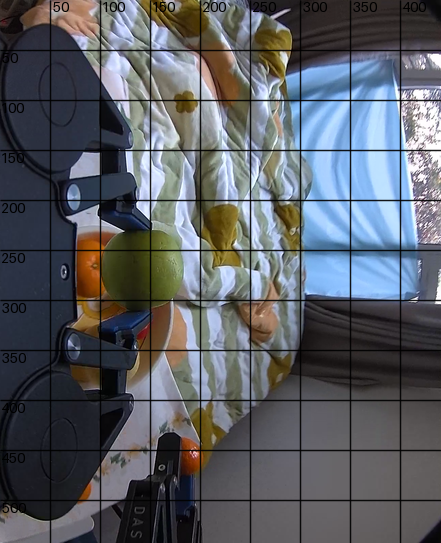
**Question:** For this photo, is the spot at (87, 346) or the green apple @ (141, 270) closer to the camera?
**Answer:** spot at (87, 346)

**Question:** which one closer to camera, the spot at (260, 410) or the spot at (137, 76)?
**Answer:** spot at (137, 76)

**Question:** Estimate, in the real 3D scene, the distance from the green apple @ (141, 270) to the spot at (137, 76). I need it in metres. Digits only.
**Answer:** 0.602

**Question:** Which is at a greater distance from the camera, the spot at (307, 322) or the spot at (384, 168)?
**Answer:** spot at (307, 322)

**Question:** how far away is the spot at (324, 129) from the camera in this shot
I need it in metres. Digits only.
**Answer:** 1.093

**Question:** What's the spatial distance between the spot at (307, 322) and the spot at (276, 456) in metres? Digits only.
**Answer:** 0.741

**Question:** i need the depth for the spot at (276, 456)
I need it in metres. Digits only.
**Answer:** 0.746

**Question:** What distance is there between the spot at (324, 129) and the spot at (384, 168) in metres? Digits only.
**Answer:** 0.384

